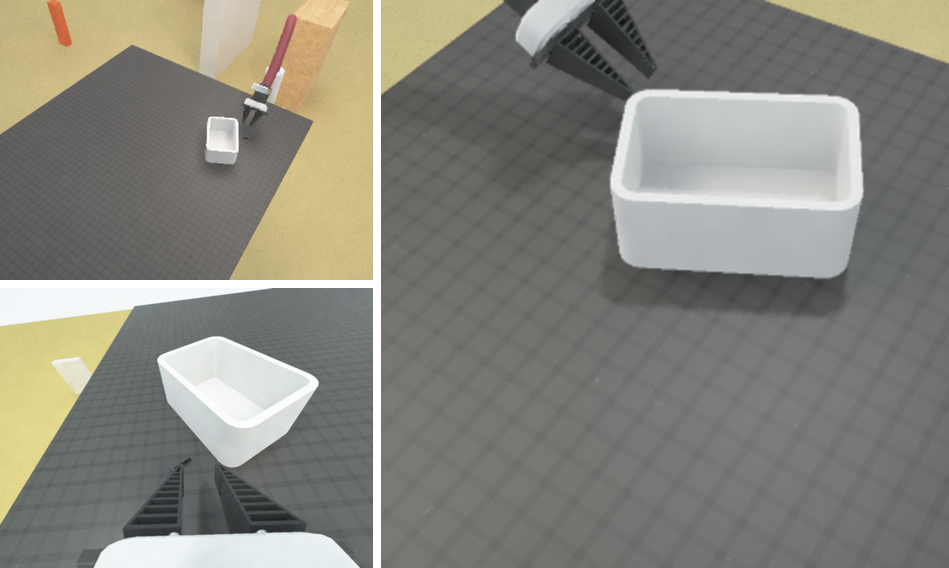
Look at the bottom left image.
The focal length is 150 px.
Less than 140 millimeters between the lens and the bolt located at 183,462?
no
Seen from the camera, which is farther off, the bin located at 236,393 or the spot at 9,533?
the bin located at 236,393
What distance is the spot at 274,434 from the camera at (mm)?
around 180 millimeters
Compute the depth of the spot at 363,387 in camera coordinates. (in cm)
around 25.2 centimeters
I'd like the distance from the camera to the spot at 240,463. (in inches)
around 7.1 inches
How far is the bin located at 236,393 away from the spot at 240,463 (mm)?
around 133 millimeters
